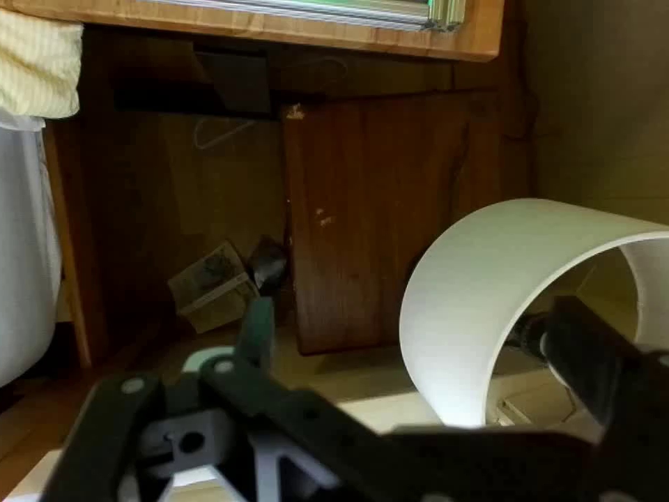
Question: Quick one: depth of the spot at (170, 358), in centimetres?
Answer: 112.1 centimetres.

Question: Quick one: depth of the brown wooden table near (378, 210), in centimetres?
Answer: 91.5 centimetres.

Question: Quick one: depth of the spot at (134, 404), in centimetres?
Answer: 10.1 centimetres.

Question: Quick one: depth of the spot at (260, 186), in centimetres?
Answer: 137.9 centimetres.

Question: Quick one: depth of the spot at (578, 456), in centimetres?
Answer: 9.2 centimetres.

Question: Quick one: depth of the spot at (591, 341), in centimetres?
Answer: 13.7 centimetres.

